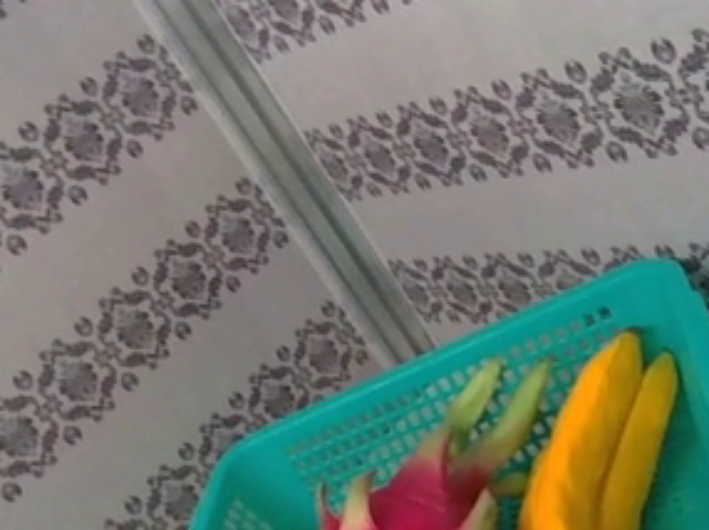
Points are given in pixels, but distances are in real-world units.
The straight-line distance between pixel (283, 63) and pixel (653, 60) is 12.3 inches.
Between pixel (643, 172) and pixel (75, 35), the more distant from the lens is pixel (75, 35).
Between pixel (551, 449) and pixel (283, 63), the greater distance from the camera belongs to pixel (283, 63).
Pixel (653, 60) has a depth from the camera of 21.2 inches.
Judging by eye, pixel (628, 511) is 21.6 inches from the camera.
From the viewpoint of this photo, pixel (643, 13) is 20.7 inches away.
